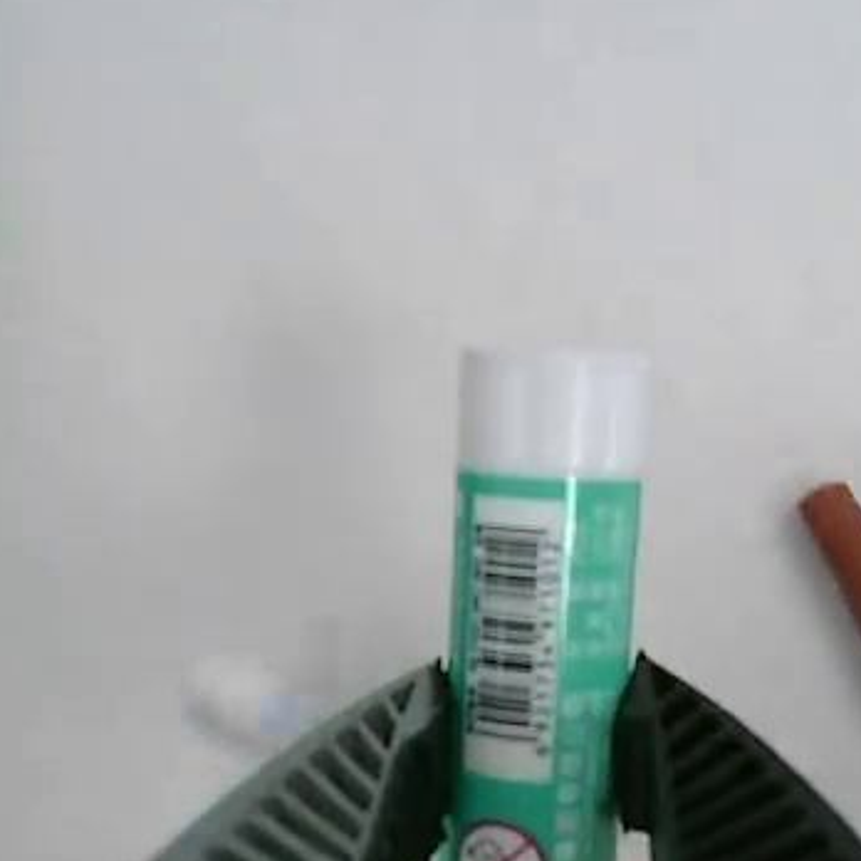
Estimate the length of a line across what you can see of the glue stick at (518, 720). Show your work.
Actual size ≈ 1.7 cm
Edges: (459, 718), (610, 725)
Apparent size = √((610 − 459)² + (725 − 718)²) = 151 px
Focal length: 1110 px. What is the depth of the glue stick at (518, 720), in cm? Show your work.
Distance from the camera = focal length × actual size ÷ apparent size = 1110 × 1.7 ÷ 151 = 12.5 cm
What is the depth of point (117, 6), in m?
0.198
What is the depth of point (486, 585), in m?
0.125
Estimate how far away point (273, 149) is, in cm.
19.7
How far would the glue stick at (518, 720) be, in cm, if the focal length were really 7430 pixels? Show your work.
Distance from the camera = focal length × actual size ÷ apparent size = 7430 × 1.7 ÷ 151 = 83.6 cm
